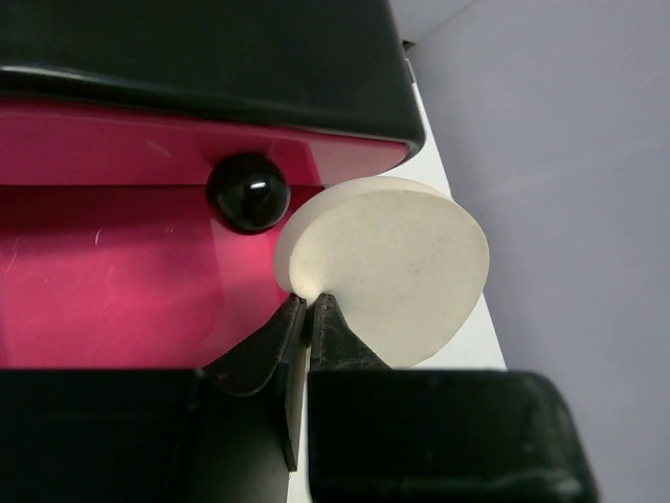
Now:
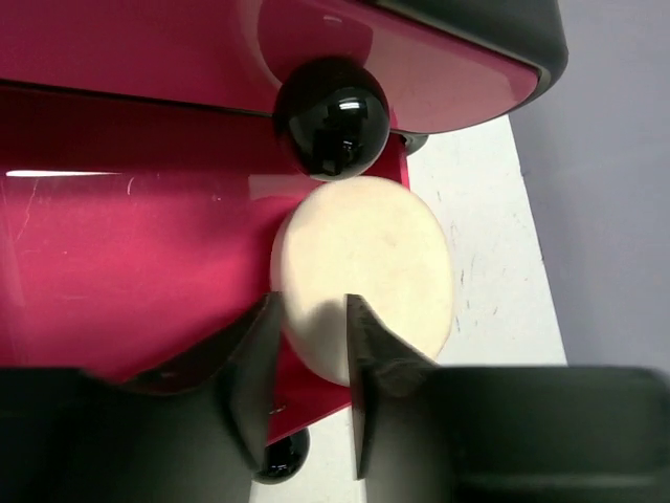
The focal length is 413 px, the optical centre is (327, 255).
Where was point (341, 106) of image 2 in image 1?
[252, 186]
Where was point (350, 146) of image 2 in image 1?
[262, 210]
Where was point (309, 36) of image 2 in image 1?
[227, 143]
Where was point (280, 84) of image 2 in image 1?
[211, 168]
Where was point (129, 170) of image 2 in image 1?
[95, 225]
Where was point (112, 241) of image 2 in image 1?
[83, 284]
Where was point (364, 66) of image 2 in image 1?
[270, 157]
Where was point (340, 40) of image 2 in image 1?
[250, 143]
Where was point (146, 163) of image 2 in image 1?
[109, 219]
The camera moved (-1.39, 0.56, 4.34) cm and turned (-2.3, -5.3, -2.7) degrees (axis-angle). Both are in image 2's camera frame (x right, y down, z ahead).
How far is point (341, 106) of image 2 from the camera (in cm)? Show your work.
Same point in image 1: (252, 186)
Lens distortion: small
With the camera's turn undone = (252, 186) rotated by (2.3, 5.3, 2.7) degrees = (294, 167)
Parallax in y = 167 - 106 = 61 px
Pixels from centre = 167 - 255 = -88 px
Depth = (focal length · move down - pixels from centre · move ahead) / parallax = (413 · 0.56 - (-88) · 4.34) / 61 = (231.28 - (-381.92)) / 61 = 613.2 / 61 = 10.1 cm
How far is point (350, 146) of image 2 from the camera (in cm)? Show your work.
Same point in image 1: (262, 210)
Lens distortion: small
With the camera's turn undone = (262, 210) rotated by (2.3, 5.3, 2.7) degrees = (303, 192)
Parallax in x = 303 - 350 = -47 px
Pixels from centre = 303 - 327 = -24 px
Depth = (focal length · move right - pixels from centre · move ahead) / parallax = (413 · (-1.39) - (-24) · 4.34) / (-47) = (-574.07 - (-104.16)) / (-47) = -469.91 / (-47) = 10.0 cm
